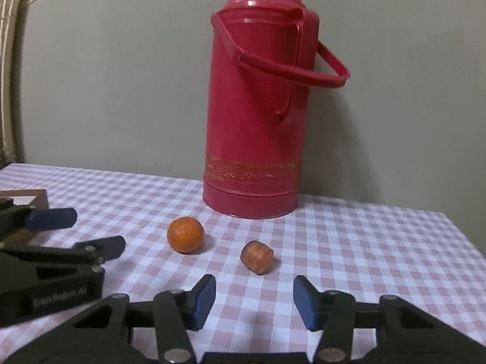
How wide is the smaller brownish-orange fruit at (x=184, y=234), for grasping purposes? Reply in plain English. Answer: roughly 4.2 centimeters
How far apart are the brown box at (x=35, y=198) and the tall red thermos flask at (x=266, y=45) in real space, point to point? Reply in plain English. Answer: approx 37.0 centimeters
